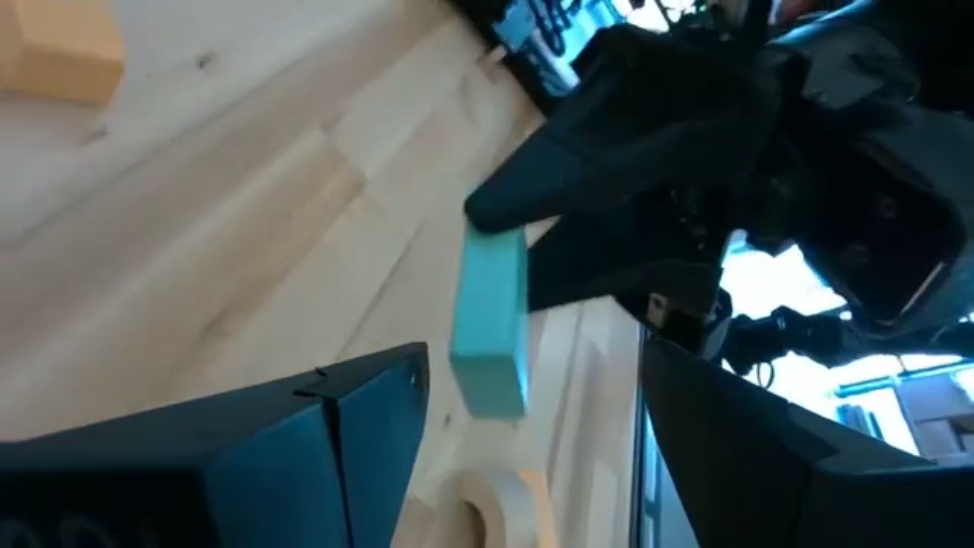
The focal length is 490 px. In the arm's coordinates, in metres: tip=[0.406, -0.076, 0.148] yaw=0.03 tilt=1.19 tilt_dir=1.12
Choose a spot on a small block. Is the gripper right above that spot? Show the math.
Small block: pixel (489, 343)
Where the gripper would land: (504, 377)
Offset right in the picture: about -0.007 m
Offset up in the picture: about 0.006 m
Picture right, in the arm's axes = (cos(yaw), sin(yaw)) = (cos(0.03), sin(0.03)) = (1.000, 0.030)
Picture up, in the arm's axes = (-sin(yaw), cos(yaw)) = (-0.030, 1.000)
Move = offset right * picture right + offset up * picture up = -0.007 * (1.000, 0.030) + 0.006 * (-0.030, 1.000) = (-0.007, 0.006) m
Goal = tip + move = (0.406, -0.076) + (-0.007, 0.006) = (0.399, -0.070) m
Length of the move = sqrt((-0.007)^2 + 0.006^2) = 0.009 m
Lined up (within 0.02 m)? 0.009 < 0.02, so yes
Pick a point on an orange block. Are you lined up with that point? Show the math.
Orange block: pixel (63, 47)
Where the gripper would land: (504, 377)
Offset right in the picture: about -0.113 m
Offset up in the picture: about 0.124 m
Picture right, in the arm's axes = (cos(yaw), sin(yaw)) = (cos(0.03), sin(0.03)) = (1.000, 0.030)
Picture up, in the arm's axes = (-sin(yaw), cos(yaw)) = (-0.030, 1.000)
Move = offset right * picture right + offset up * picture up = -0.113 * (1.000, 0.030) + 0.124 * (-0.030, 1.000) = (-0.117, 0.121) m
Goal = tip + move = (0.406, -0.076) + (-0.117, 0.121) = (0.289, 0.045) m
Length of the move = sqrt((-0.117)^2 + 0.121^2) = 0.168 m
Lined up (within 0.02 m)? 0.168 >= 0.02, so no
